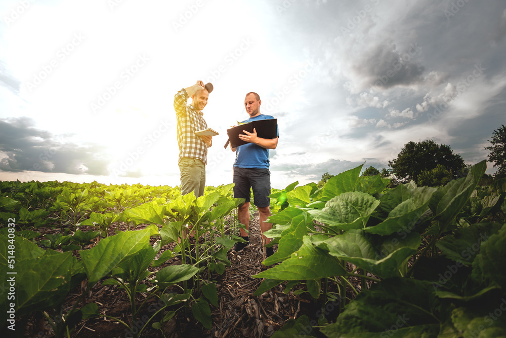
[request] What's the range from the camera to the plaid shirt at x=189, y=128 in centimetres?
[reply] 254 cm
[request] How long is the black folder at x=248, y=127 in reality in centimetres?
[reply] 50 cm
